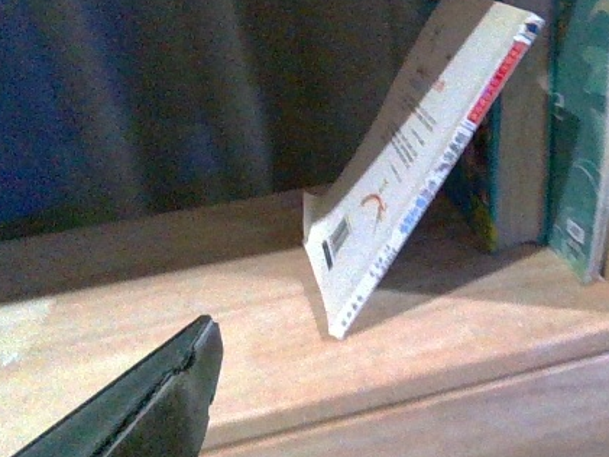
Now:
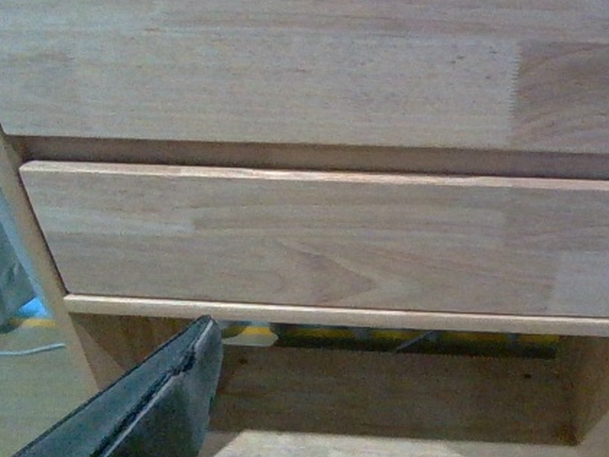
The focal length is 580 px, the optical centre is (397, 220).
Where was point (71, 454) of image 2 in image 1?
on the gripper
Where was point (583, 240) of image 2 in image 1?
out of view
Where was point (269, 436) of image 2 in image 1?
out of view
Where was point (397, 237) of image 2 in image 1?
out of view
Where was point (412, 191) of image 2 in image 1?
out of view
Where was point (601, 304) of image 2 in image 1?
out of view
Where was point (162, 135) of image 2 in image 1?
out of view
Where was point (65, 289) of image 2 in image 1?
out of view
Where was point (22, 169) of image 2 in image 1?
out of view
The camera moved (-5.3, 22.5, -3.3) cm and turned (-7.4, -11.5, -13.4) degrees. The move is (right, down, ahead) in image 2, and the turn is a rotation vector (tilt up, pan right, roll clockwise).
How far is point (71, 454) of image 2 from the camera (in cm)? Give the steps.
Match in image 1: it moves with the camera, so can't triangulate
Depth by eye: about 6.7 cm
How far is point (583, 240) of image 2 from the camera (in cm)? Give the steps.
Match in image 1: out of view, so can't triangulate
Depth by eye: about 45.9 cm
